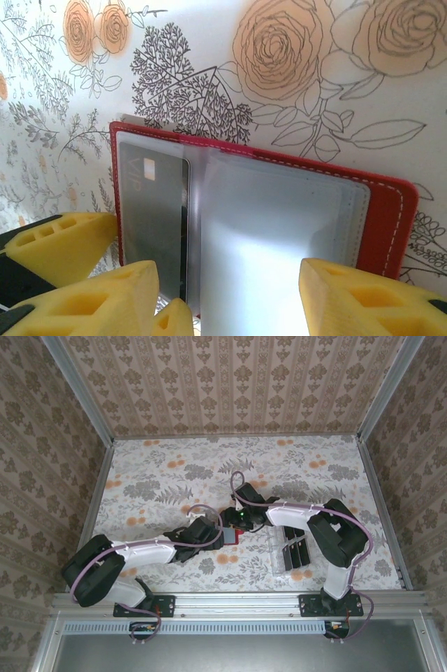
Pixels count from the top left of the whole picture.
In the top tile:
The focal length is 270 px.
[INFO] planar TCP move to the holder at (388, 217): 5.1 cm to the right and 2.1 cm up
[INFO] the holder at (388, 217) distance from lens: 8.6 cm
